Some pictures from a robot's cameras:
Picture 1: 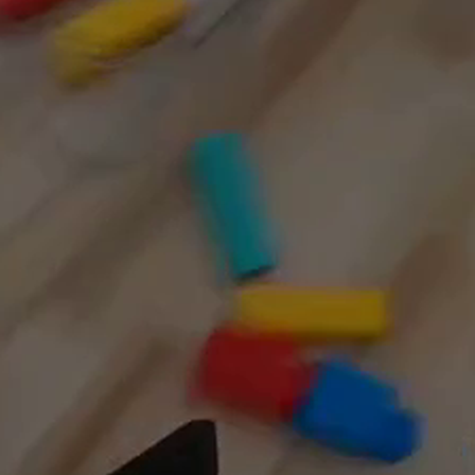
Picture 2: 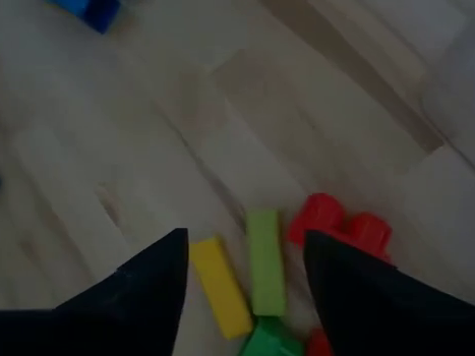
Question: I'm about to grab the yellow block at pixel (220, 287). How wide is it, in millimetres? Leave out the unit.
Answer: 26

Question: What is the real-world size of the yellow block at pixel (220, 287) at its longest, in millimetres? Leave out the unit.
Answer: 73

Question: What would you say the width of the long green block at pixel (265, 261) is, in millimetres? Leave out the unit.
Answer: 24

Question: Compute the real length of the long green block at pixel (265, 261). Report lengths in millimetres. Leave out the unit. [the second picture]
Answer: 75

